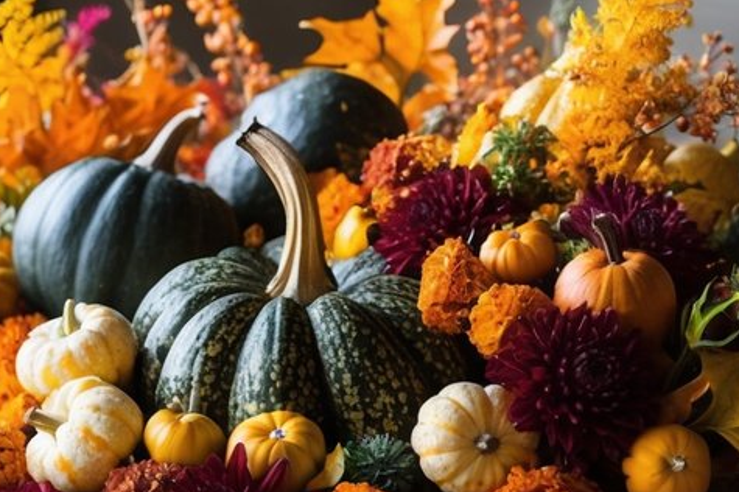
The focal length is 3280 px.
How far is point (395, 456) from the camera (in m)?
2.04
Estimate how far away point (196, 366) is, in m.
2.12
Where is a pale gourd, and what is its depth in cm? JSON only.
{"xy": [470, 439], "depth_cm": 202.1}
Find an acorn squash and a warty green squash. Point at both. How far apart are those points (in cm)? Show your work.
Acorn squash: pixel (117, 224), depth: about 227.1 cm
Warty green squash: pixel (290, 327), depth: about 210.2 cm
Gap across the image: about 13.8 cm
Depth gap = 227.1 - 210.2 = 16.9 cm
Straight-line distance = sqrt(gap across the image^2 + depth gap^2) = sqrt(13.8^2 + 16.9^2) = 21.8 cm
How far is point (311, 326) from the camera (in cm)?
211.4
